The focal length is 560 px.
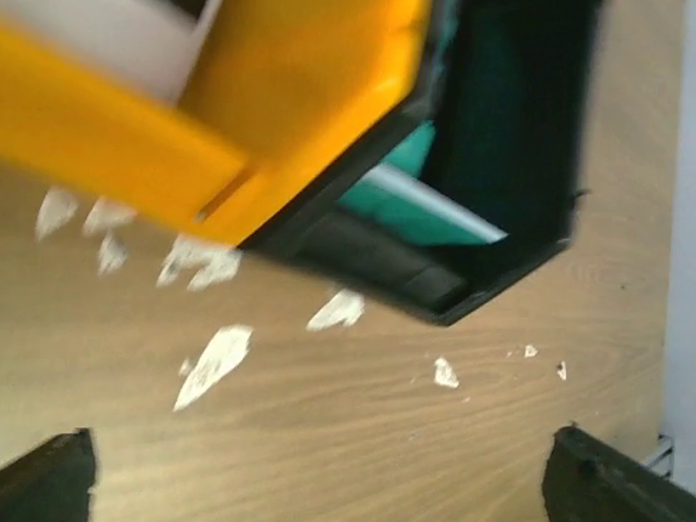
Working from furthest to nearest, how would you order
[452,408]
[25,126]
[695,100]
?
[695,100]
[452,408]
[25,126]

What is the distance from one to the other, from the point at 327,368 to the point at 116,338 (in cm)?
9.7

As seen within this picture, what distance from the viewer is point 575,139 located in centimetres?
22.4

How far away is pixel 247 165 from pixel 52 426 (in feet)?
0.30

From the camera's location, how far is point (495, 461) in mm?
359

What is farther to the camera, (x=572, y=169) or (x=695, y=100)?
(x=695, y=100)

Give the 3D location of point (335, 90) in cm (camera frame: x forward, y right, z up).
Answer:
(13.4, -0.3, 4.1)

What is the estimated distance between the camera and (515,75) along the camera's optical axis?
248 mm

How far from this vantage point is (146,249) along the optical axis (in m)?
0.17

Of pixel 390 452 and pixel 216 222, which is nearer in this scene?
pixel 216 222

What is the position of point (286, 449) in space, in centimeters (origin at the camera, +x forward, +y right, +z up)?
(21.9, -2.4, -7.4)

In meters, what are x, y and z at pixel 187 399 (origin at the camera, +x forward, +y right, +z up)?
(0.183, -0.053, -0.046)

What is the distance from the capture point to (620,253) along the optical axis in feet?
1.77

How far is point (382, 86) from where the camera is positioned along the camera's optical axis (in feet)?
0.42

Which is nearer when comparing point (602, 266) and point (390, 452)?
point (390, 452)

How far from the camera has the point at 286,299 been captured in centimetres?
21.5

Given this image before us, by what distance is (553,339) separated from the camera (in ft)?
1.39

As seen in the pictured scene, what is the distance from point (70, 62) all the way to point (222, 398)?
0.413 ft

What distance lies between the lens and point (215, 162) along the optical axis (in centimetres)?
13.0

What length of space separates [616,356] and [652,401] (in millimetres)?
169

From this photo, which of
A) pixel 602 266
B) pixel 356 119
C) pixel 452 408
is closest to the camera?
pixel 356 119

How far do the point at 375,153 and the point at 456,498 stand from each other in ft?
0.82

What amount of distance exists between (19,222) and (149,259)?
3.9cm
